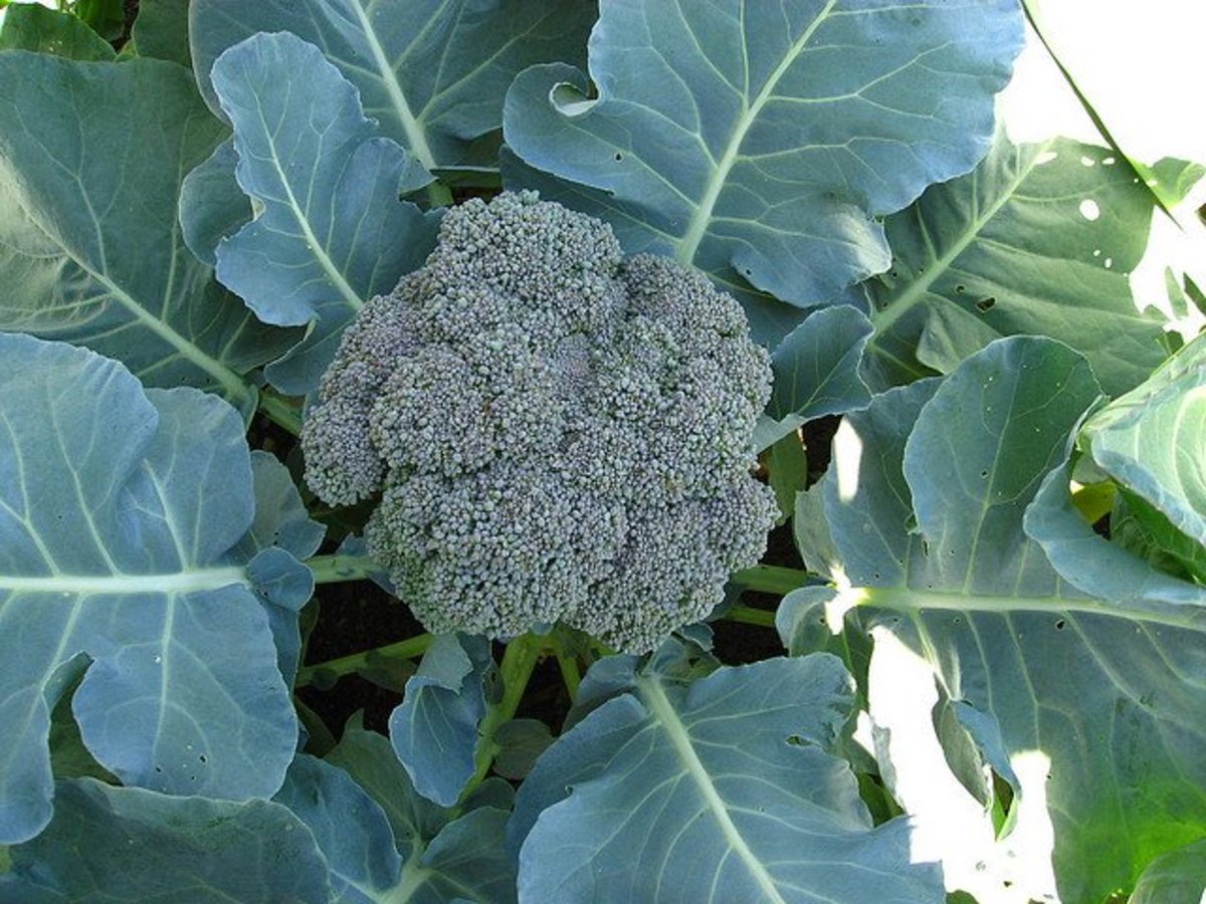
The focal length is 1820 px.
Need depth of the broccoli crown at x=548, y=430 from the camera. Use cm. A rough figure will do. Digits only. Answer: 58
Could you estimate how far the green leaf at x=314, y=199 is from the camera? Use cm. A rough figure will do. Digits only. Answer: 59
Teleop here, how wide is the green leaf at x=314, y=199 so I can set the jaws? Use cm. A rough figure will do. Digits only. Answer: 7
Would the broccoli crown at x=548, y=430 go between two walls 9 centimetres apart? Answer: no
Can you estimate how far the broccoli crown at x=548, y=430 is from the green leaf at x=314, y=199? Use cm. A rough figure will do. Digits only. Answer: 11
